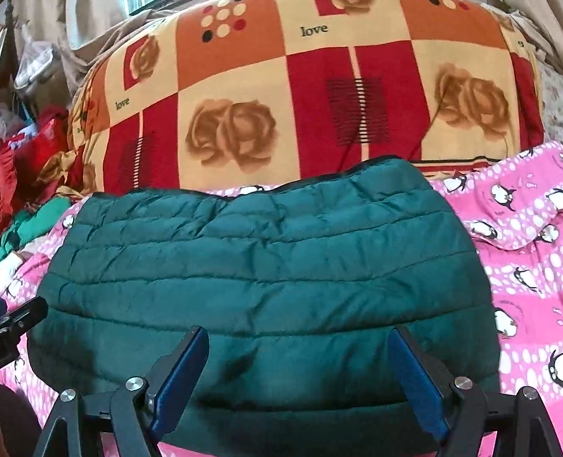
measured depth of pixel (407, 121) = 41.7 centimetres.
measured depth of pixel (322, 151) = 46.0 centimetres.
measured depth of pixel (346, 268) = 17.6 centimetres.
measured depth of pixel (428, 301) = 13.8 centimetres.
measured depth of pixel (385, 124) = 42.9 centimetres.
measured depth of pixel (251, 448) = 9.9 centimetres.
